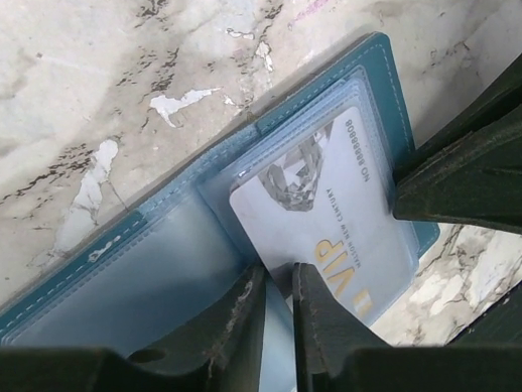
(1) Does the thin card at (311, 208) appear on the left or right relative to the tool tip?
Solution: Going by the photo, right.
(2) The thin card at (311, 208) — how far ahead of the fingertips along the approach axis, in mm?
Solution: 15 mm more.
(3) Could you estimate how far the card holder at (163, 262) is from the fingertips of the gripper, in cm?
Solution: 3.9 cm away.
